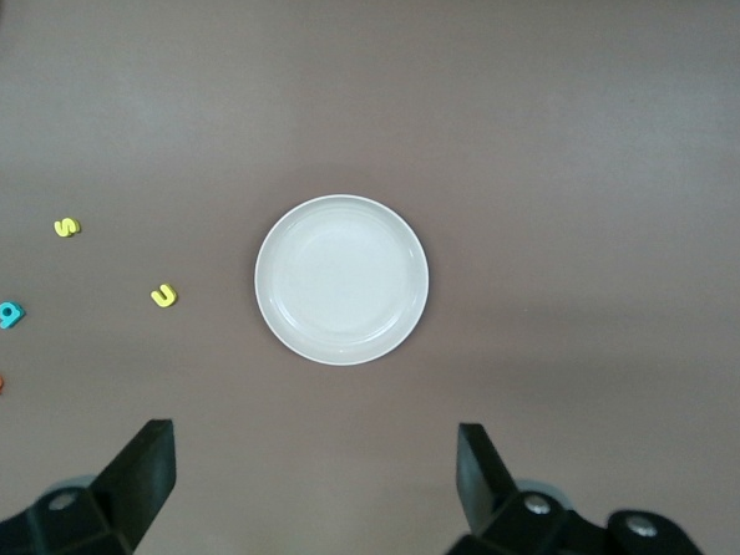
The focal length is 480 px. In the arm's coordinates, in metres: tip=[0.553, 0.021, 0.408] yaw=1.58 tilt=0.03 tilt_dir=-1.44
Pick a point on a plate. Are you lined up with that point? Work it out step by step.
Plate: pixel (341, 271)
Where the gripper would land: (349, 267)
Error right in the picture ≈ -0.009 m
Error up in the picture ≈ -0.006 m
Picture right, in the arm's axes = (cos(yaw), sin(yaw)) = (cos(1.58), sin(1.58)) = (-0.009, 1.000)
Picture up, in the arm's axes = (-sin(yaw), cos(yaw)) = (-1.000, -0.009)
Move = error right * picture right + error up * picture up = -0.009 * (-0.009, 1.000) + (-0.006) * (-1.000, -0.009) = (0.006, -0.009) m
New position = tip + move = (0.553, 0.021) + (0.006, -0.009) = (0.559, 0.012) m
Length of the move = sqrt(0.006^2 + (-0.009)^2) = 0.011 m
Lined up (within 0.02 m)? 0.011 < 0.02, so yes
